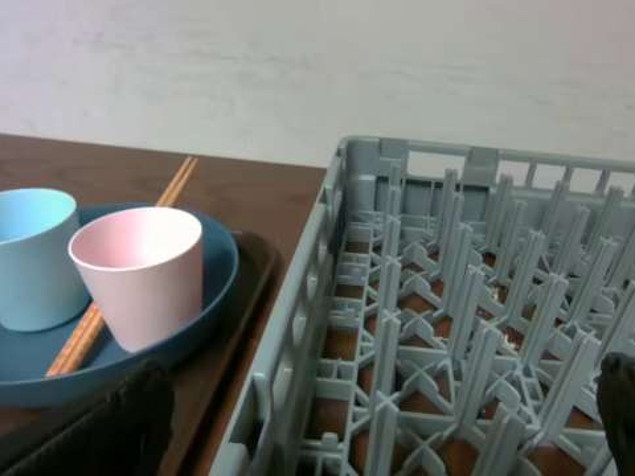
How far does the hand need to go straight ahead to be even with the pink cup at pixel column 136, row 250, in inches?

It's 8 inches.

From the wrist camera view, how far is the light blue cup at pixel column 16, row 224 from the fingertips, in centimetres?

The fingertips are 33 centimetres from the light blue cup at pixel column 16, row 224.

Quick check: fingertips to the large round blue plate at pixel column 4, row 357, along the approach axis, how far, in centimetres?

About 15 centimetres along the axis.

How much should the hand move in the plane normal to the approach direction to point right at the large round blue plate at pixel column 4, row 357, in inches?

To center the large round blue plate at pixel column 4, row 357 on the tool axis, the gripper moves 10 inches left and 5 inches down.

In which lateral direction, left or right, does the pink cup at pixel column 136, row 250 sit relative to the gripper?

Easy: left.

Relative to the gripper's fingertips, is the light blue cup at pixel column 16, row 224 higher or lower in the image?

In the image, the light blue cup at pixel column 16, row 224 appears higher than the gripper's fingertips.

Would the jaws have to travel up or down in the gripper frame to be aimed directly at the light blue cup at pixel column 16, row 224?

In the end effector's frame, the vertical direction toward the light blue cup at pixel column 16, row 224 is down.

